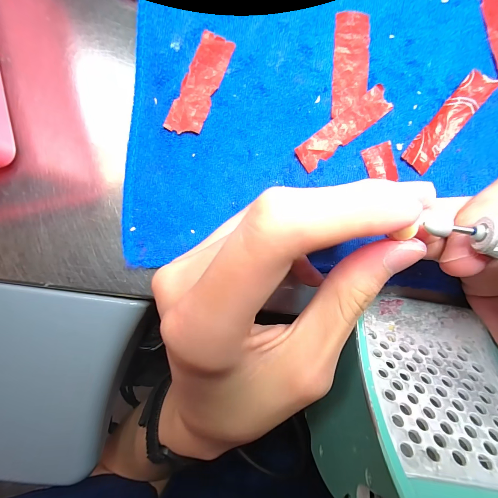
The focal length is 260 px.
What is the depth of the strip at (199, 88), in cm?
14.8
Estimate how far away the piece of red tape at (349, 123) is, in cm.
14.8
